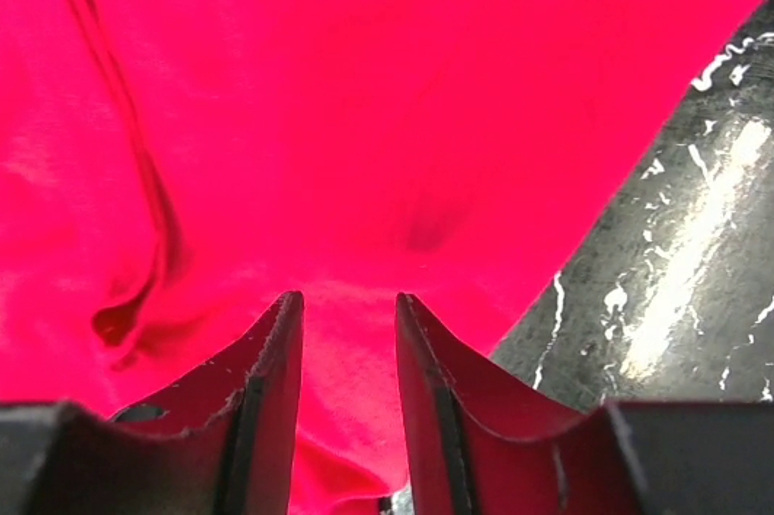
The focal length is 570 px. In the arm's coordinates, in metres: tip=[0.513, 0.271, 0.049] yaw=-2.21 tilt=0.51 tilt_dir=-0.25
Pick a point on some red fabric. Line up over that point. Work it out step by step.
Red fabric: at (220, 93)
Spot straight below the gripper: (365, 262)
Offset right in the picture ≈ -0.041 m
Offset up in the picture ≈ 0.049 m
Picture right, in the arm's axes = (cos(yaw), sin(yaw)) = (cos(-2.21), sin(-2.21)) = (-0.597, -0.803)
Picture up, in the arm's axes = (-sin(yaw), cos(yaw)) = (0.803, -0.597)
Move = offset right × picture right + offset up × picture up = -0.041 × (-0.597, -0.803) + 0.049 × (0.803, -0.597) = (0.064, 0.004) m
Goal = tip + move = (0.513, 0.271) + (0.064, 0.004) = (0.577, 0.275) m
Length of the move = √(0.064² + 0.004²) = 0.064 m
Lined up before moving (within 0.02 m)? 0.064 ≥ 0.02, so no
